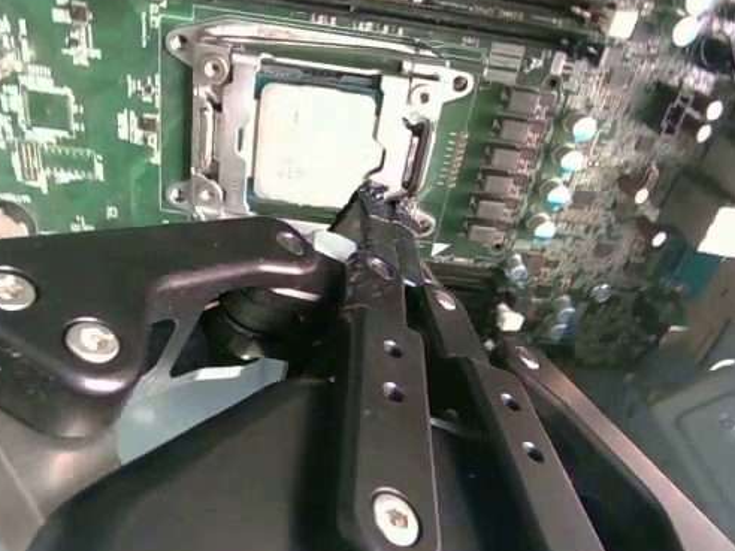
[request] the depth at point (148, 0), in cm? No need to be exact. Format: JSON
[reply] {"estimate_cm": 18}
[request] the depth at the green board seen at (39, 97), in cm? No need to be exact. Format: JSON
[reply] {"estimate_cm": 19}
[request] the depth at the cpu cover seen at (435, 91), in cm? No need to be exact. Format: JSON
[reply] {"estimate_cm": 20}
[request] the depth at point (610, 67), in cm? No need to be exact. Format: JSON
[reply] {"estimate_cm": 20}
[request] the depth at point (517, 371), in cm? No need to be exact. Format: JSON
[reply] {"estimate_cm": 11}
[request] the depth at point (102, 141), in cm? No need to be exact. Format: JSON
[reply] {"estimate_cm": 21}
